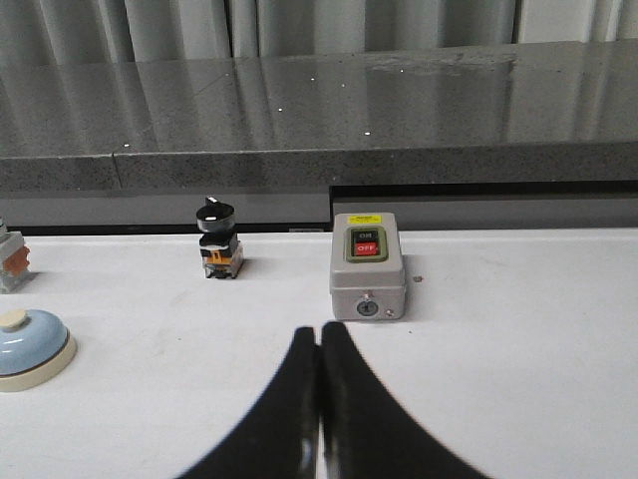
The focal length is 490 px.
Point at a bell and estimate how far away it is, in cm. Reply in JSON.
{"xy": [27, 347], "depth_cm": 35.0}
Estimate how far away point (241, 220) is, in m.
0.548
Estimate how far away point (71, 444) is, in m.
0.310
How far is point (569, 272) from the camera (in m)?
0.439
